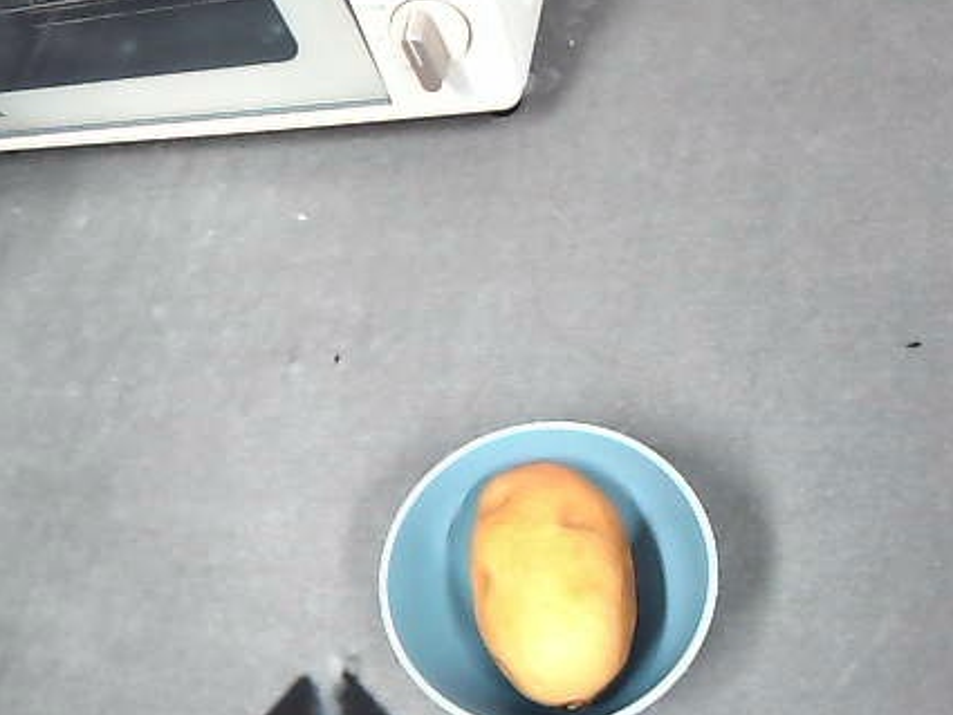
What does the potato measure across?
A. 1.2 inches
B. 2.2 inches
C. 4.3 inches
D. 8.4 inches
Answer:
B.
What length does the potato have?
A. 6.6 inches
B. 3.5 inches
C. 12.5 inches
D. 1.8 inches
Answer:
B.
If I'm looking through this camera, how far away is the blue bowl?
A. 7.5 inches
B. 15.7 inches
Answer:
B.
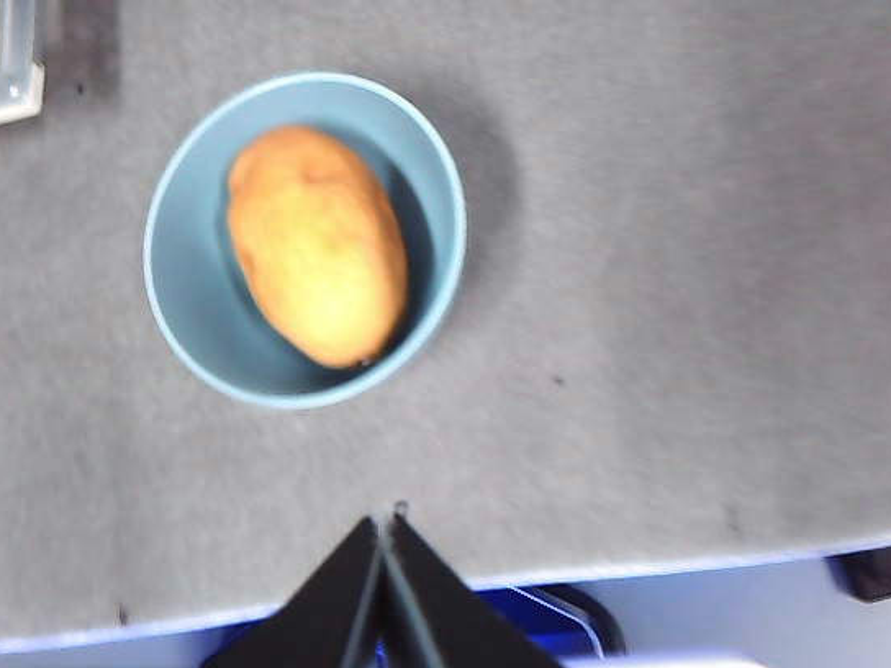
What does the blue bowl measure across?
A. 9.8 inches
B. 4.7 inches
Answer:
B.
If I'm looking through this camera, how far away is the blue bowl?
A. 11.3 inches
B. 6.7 inches
Answer:
A.
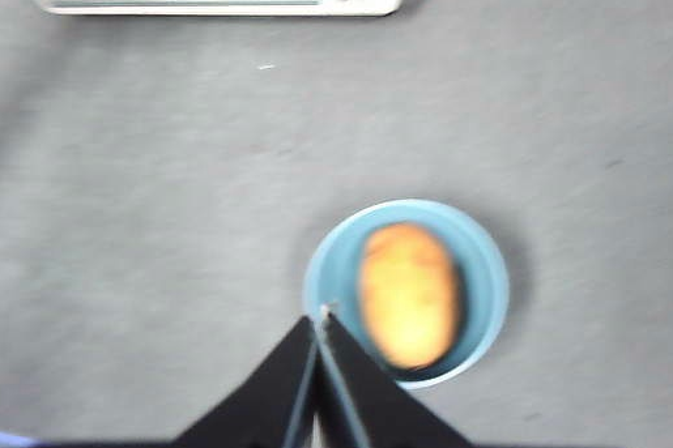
If I'm looking through this camera, how far away is the blue bowl?
A. 32.2 inches
B. 66.9 inches
C. 15.5 inches
Answer:
C.
